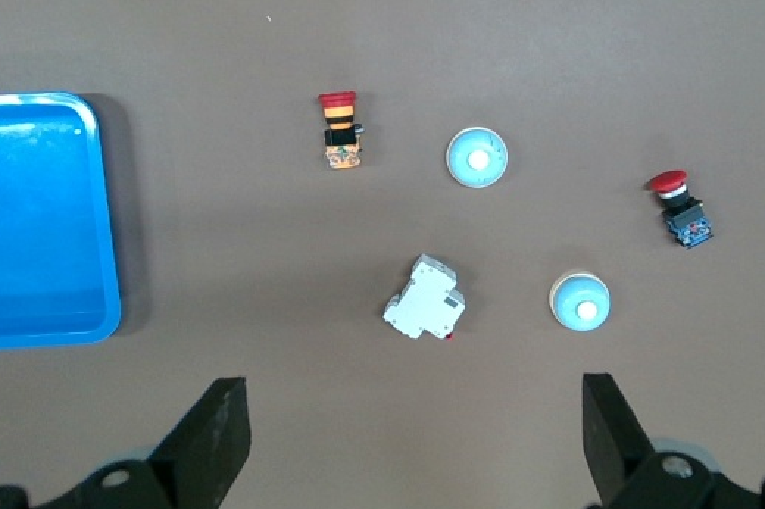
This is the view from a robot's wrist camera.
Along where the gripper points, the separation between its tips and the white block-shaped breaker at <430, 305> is 41.9 cm.
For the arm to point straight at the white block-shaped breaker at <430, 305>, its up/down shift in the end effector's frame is 12.1 cm down.
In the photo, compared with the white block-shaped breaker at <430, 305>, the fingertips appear lower.
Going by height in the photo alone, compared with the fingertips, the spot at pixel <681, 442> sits lower.
